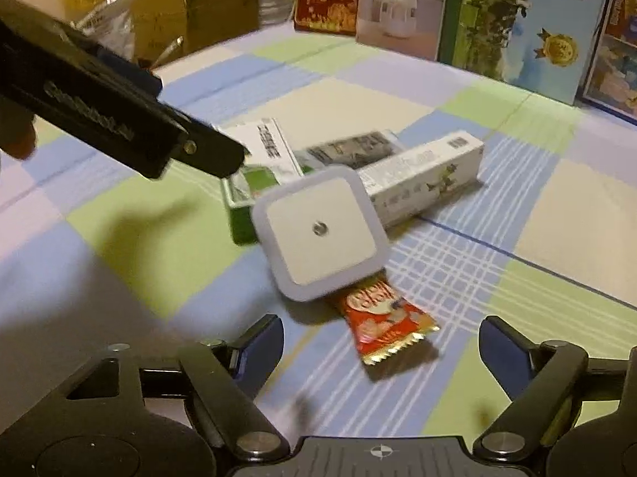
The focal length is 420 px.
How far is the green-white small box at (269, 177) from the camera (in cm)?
28.7
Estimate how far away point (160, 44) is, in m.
1.052
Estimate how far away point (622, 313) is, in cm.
24.6
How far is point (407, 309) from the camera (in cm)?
21.1
